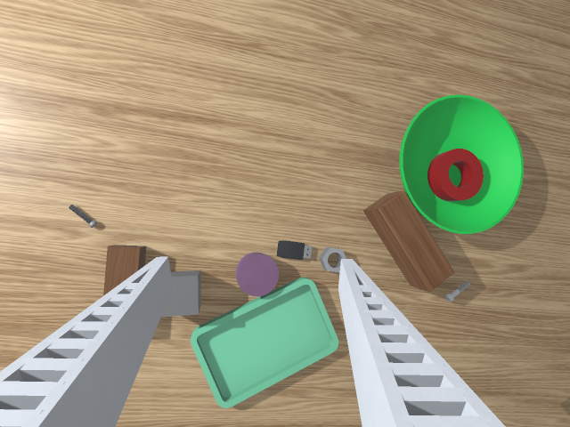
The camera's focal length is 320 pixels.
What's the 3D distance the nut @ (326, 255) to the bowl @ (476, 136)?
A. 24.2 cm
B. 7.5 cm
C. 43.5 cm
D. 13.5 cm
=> A
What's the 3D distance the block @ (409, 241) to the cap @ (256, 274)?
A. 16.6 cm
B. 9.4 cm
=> A
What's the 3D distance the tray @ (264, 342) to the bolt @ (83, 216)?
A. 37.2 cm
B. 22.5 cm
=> B
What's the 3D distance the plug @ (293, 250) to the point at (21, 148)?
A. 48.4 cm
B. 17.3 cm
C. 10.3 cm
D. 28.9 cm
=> D
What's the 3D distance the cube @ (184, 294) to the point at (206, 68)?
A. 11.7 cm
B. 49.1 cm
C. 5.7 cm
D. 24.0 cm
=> D
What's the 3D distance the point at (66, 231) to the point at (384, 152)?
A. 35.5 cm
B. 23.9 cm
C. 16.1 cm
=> A
